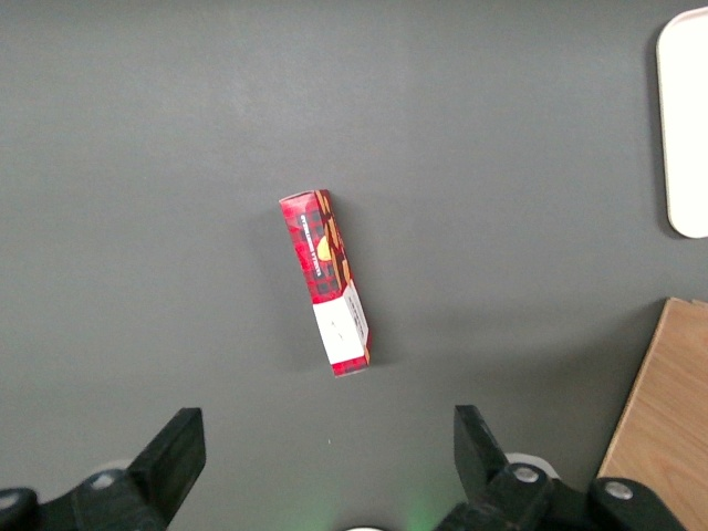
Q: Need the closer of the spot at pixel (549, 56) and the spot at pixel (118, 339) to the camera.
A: The spot at pixel (549, 56).
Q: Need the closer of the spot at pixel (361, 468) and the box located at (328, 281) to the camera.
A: The box located at (328, 281).
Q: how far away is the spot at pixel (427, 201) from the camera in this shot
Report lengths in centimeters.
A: ~55.6 cm.
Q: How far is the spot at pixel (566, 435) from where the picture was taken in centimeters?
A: ~61.0 cm.
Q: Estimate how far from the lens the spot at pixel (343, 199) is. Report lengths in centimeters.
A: ~56.0 cm.
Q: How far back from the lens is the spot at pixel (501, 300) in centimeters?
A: ~57.7 cm.
